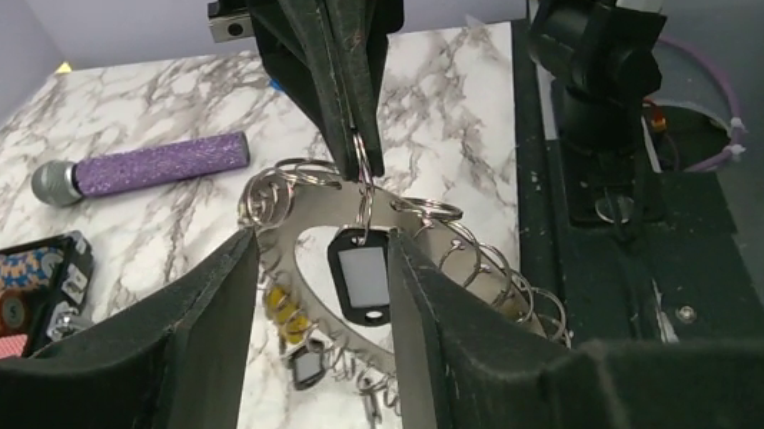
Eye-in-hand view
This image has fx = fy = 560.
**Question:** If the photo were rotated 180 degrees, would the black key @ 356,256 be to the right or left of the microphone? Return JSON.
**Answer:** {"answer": "left"}

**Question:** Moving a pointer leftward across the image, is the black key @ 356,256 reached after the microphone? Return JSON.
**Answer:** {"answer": "no"}

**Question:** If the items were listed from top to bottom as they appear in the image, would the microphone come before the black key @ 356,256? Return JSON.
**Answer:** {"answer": "yes"}

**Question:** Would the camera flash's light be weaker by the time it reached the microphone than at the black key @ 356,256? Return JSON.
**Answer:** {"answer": "yes"}

